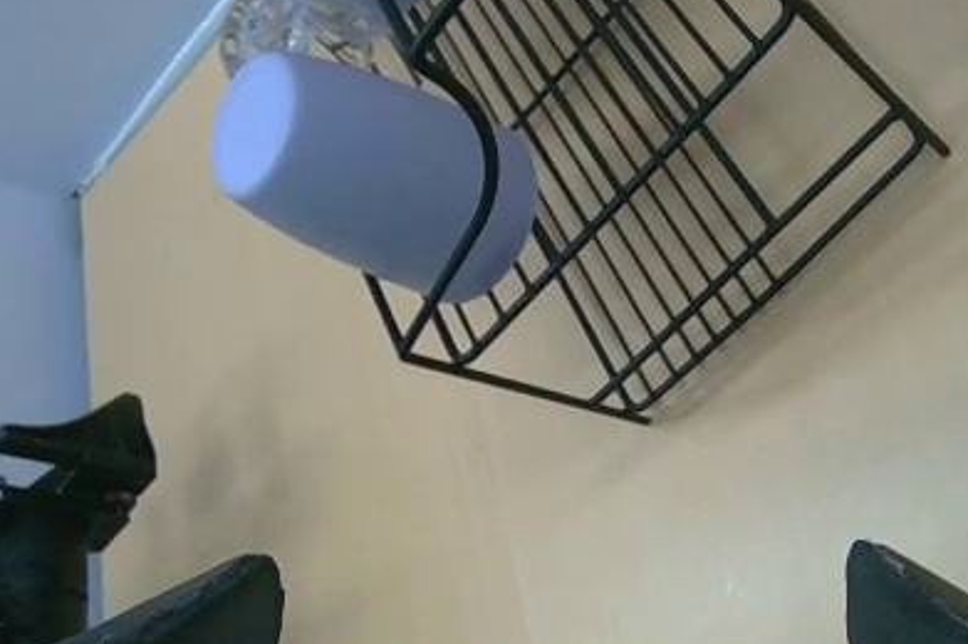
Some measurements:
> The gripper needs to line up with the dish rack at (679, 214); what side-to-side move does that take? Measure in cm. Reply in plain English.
For the dish rack: 5.2 centimetres to the right.
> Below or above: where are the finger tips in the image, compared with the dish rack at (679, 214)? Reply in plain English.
The finger tips appear below the dish rack at (679, 214) in the image.
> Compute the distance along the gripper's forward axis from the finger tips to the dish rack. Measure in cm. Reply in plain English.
Estimated 34.8 centimetres.
